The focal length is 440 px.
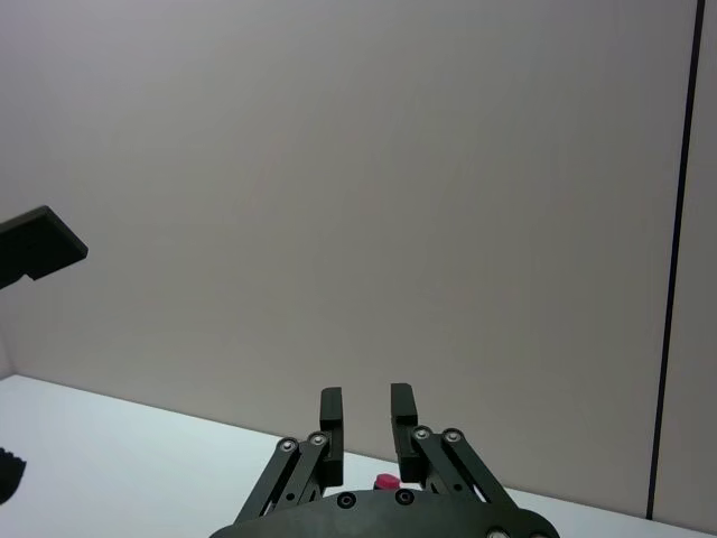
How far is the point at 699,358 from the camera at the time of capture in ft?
1.086

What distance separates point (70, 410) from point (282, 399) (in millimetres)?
333

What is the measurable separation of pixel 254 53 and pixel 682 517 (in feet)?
1.844

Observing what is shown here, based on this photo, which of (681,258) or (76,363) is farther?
(76,363)

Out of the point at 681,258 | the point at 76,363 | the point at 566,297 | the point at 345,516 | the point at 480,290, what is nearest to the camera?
the point at 345,516

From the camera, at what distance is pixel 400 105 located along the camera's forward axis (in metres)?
0.377

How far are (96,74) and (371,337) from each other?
44.5cm

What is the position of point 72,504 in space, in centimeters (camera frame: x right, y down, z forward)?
(-30.1, 24.9, 46.3)

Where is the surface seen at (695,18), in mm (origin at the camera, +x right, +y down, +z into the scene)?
(216, -161, 281)

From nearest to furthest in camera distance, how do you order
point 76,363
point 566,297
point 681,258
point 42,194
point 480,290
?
point 681,258
point 566,297
point 480,290
point 42,194
point 76,363

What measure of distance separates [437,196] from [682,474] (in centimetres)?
30.6

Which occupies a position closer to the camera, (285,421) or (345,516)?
(345,516)

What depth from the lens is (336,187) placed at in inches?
16.72

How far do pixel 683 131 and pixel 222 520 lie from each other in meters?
0.507

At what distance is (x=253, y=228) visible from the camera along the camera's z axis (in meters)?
0.481

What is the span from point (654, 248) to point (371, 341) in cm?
26.0

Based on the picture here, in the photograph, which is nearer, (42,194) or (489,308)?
(489,308)

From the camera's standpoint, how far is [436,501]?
0.094m

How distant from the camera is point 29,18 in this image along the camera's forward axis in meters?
0.540

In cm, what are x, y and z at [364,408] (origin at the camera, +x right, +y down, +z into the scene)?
(0.9, 15.2, 48.3)

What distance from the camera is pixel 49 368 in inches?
29.61

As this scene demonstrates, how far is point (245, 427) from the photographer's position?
57.3cm

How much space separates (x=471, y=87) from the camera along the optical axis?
34.9 centimetres
